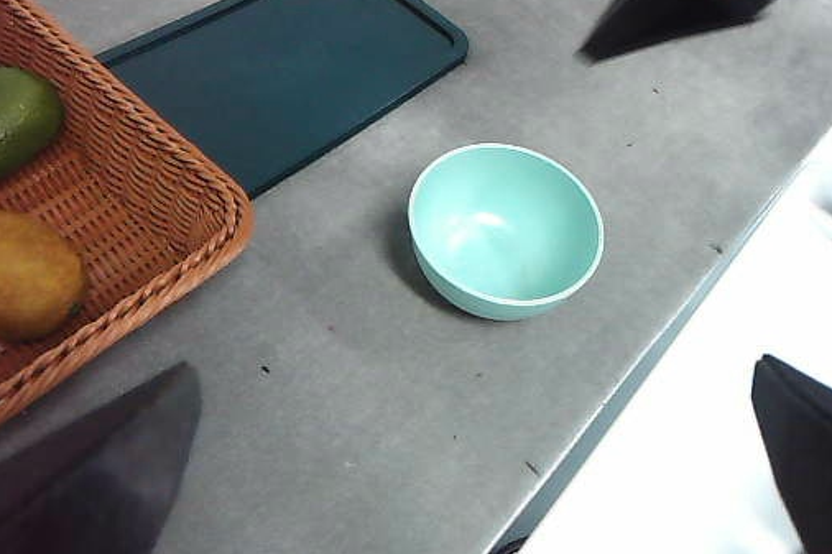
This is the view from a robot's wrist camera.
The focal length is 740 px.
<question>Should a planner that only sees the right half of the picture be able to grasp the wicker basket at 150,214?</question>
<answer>no</answer>
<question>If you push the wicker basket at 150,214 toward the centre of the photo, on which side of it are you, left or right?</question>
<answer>left</answer>
